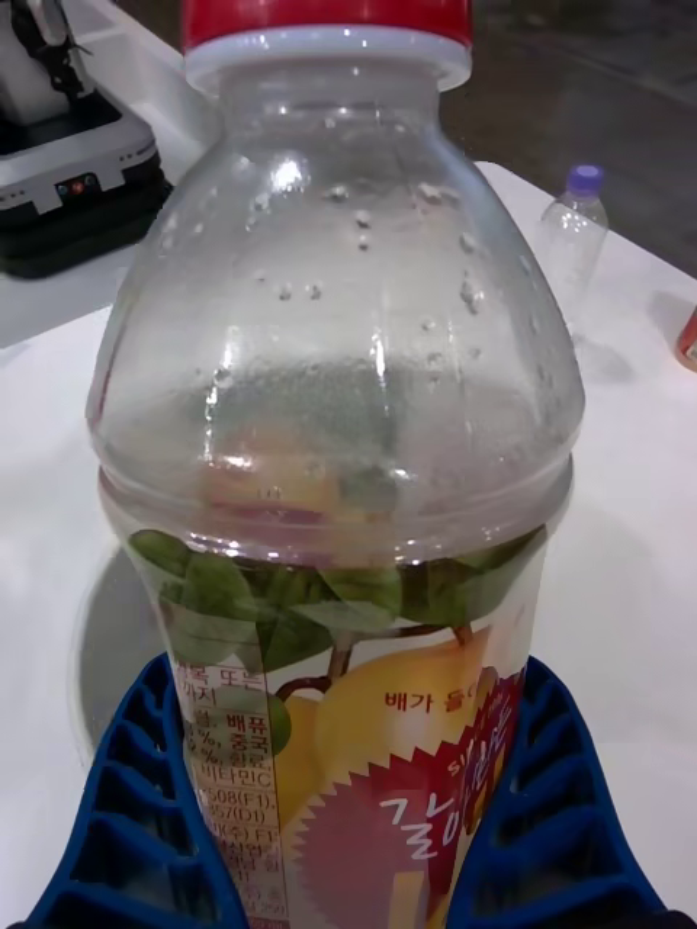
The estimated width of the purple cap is 3 cm.
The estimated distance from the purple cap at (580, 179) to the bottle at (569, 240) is 6 cm.
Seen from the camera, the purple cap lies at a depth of 52 cm.
